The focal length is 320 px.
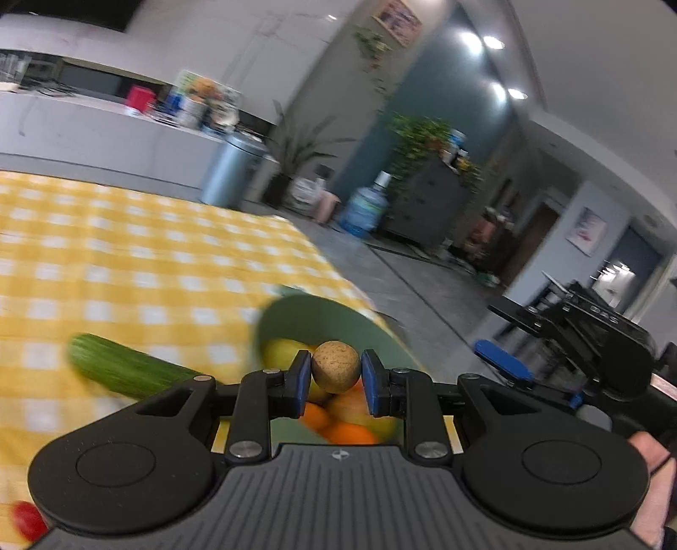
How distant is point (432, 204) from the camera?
3.059m

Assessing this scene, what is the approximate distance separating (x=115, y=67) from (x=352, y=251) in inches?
77.90

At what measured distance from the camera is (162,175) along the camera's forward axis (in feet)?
4.671

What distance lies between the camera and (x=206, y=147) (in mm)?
1475

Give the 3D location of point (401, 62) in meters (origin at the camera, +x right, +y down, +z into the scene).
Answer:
(0.487, -1.744, 2.048)

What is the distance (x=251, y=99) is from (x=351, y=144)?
0.936 m

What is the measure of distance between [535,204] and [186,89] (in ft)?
17.613

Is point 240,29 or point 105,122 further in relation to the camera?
point 240,29

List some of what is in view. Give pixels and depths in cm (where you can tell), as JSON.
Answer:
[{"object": "green bowl", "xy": [322, 313], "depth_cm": 33.7}, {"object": "metal bin", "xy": [231, 169], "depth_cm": 146.2}, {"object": "yellow fruit", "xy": [282, 353], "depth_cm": 26.5}, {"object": "yellow checked tablecloth", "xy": [127, 254], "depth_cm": 32.2}, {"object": "red fruit", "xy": [28, 521]}, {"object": "green cucumber", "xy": [127, 368], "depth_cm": 18.4}]

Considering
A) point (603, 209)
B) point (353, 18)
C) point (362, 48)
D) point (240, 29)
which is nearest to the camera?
point (240, 29)

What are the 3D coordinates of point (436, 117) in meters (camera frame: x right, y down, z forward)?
(0.915, -1.563, 2.633)

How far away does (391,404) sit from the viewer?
3.81 inches

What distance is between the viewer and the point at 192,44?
4.005ft

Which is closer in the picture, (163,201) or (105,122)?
(163,201)

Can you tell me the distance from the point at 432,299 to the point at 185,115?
2.133 meters

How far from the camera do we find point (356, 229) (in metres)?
2.550

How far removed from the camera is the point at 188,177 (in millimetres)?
1517

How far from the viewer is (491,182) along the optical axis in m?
3.983
